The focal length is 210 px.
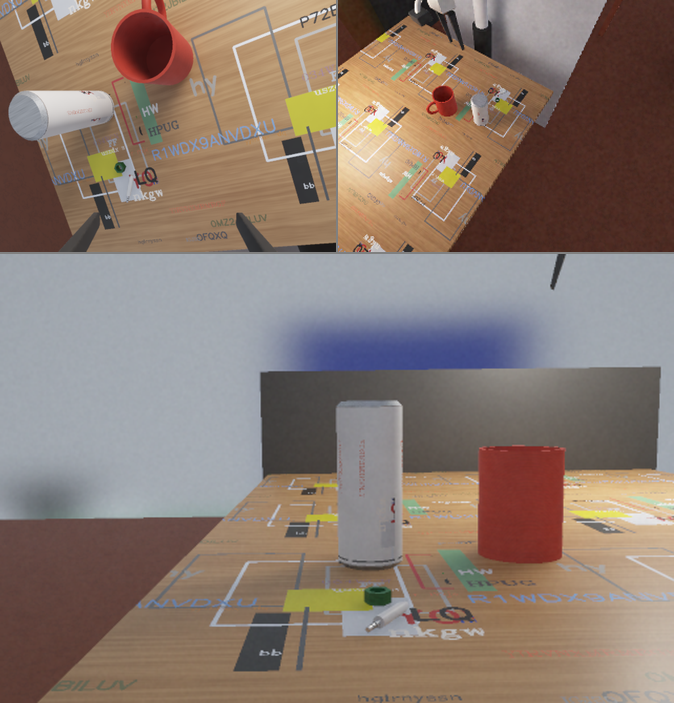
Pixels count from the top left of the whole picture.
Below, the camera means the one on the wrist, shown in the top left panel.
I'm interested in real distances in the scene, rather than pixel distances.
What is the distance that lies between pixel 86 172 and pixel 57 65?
194 millimetres

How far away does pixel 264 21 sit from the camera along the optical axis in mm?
252

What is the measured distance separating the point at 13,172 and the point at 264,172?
1.754 m

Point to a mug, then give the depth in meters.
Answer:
[150, 47], 0.296 meters

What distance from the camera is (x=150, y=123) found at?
1.048 feet

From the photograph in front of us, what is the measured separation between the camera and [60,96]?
237 millimetres

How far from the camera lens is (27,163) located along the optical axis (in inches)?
56.34

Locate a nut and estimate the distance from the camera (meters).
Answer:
(118,169), 0.347 meters

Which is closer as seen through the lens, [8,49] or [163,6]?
[163,6]

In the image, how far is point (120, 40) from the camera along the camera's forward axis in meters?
0.226

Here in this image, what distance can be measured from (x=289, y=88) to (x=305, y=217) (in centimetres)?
17.2

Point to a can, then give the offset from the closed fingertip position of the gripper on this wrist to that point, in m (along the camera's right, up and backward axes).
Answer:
(57, 112), offset (-0.119, 0.067, -0.108)

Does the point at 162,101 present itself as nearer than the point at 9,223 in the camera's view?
Yes

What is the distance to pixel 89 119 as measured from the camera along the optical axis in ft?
0.908

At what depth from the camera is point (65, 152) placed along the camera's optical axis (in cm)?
38.0

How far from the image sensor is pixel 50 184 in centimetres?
139.9

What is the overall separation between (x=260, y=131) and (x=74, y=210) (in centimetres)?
36.0

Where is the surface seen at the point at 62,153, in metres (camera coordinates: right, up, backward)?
(-0.195, -0.052, -0.382)

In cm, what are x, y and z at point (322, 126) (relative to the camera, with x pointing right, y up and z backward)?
(18.9, 0.0, -25.2)

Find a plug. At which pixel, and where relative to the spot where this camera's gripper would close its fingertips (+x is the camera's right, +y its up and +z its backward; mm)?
(130, 187), offset (-62, -50, -226)

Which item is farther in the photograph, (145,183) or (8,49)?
(8,49)
